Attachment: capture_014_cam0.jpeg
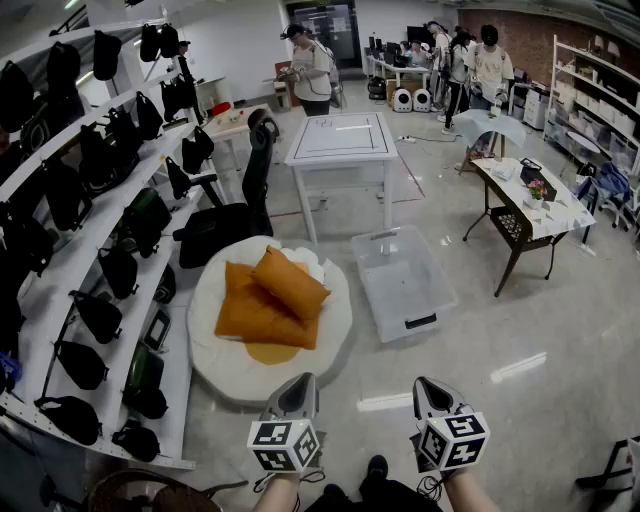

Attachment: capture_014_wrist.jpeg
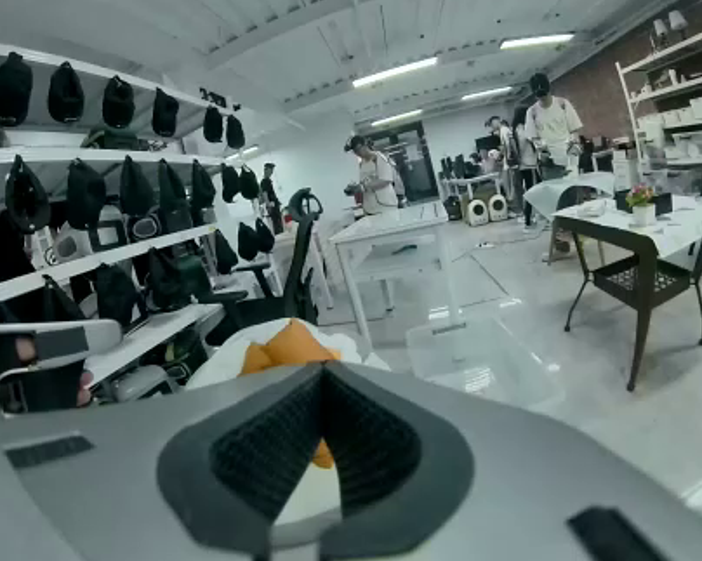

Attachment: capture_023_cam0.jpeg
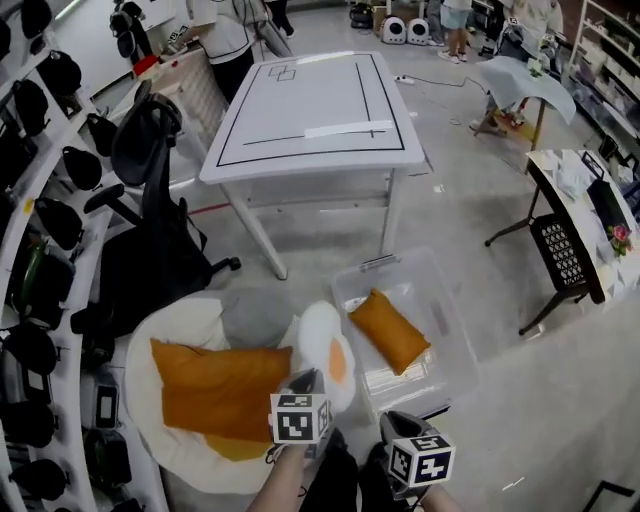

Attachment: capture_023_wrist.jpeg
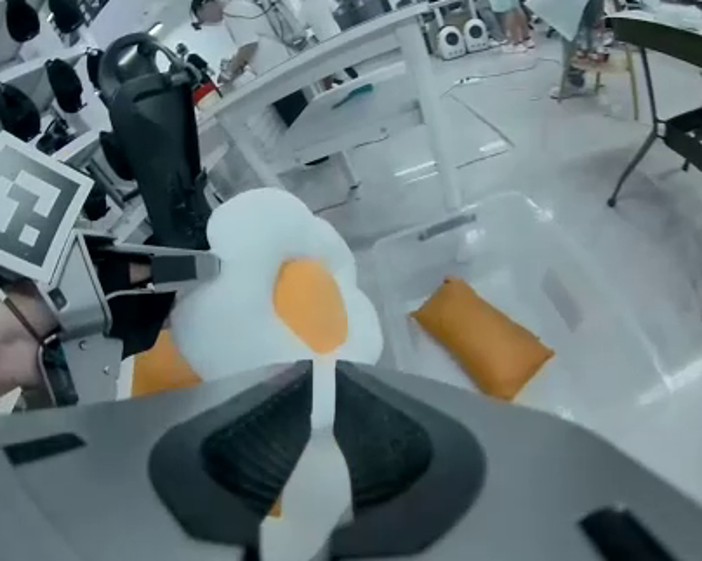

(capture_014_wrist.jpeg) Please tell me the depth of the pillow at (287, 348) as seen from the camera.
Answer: That's 0.94 meters.
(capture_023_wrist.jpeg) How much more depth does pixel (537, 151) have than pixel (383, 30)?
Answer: 0.71 meters.
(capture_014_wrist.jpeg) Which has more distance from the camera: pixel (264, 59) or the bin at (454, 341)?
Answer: pixel (264, 59)
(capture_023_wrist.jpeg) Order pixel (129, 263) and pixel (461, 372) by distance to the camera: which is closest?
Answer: It looks like pixel (129, 263) is nearer.
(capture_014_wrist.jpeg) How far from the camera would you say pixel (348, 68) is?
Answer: Roughly 3.14 meters from the viewpoint.
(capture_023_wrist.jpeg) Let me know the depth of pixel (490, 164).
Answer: It's roughly 1.17 meters from the lens.
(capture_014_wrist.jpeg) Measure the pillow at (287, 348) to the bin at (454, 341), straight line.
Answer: Estimated: 0.84 meters.
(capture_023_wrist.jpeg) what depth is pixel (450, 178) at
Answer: I'd estimate 0.66 meters.
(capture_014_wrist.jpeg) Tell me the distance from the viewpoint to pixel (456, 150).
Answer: It's 4.77 meters away.
